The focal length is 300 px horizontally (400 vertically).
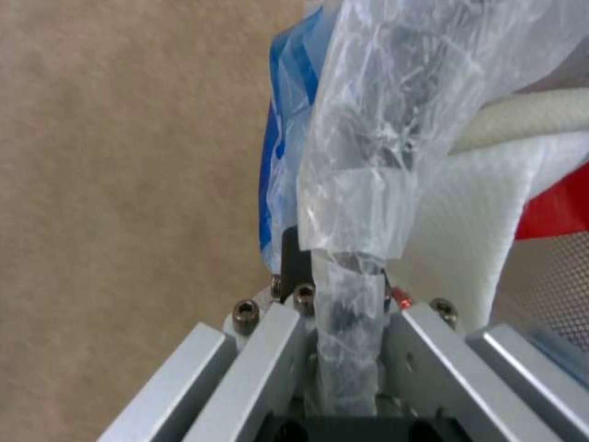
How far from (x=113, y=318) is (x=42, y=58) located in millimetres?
296

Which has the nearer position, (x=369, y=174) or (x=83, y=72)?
(x=369, y=174)

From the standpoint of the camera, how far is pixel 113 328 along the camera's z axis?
1.187 ft

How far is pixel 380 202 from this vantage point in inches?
3.67

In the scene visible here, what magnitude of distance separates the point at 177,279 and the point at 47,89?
0.268 m

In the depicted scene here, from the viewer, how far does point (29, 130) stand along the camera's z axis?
388 millimetres

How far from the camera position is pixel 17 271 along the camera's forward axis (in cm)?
34.7

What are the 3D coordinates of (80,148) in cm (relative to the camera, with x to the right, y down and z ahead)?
(-28.7, -7.5, 40.0)

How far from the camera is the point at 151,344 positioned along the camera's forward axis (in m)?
0.369

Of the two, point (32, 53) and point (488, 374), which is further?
point (32, 53)

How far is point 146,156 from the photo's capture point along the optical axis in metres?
0.422

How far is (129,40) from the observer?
0.459 metres

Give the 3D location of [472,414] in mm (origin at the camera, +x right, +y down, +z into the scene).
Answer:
(39, 31, 65)

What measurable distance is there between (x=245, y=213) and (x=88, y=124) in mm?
233

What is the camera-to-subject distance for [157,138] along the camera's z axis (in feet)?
1.422

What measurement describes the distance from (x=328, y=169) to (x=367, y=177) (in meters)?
0.012

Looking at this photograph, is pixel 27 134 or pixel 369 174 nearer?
pixel 369 174

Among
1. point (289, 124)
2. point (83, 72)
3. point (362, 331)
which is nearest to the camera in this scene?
point (362, 331)

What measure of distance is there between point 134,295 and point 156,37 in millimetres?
306

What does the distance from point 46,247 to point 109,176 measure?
0.096m

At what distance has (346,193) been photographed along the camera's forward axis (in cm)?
9.4

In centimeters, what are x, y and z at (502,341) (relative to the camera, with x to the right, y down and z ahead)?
(5.4, 2.3, 7.7)

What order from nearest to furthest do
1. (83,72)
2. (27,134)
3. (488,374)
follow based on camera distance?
(488,374), (27,134), (83,72)
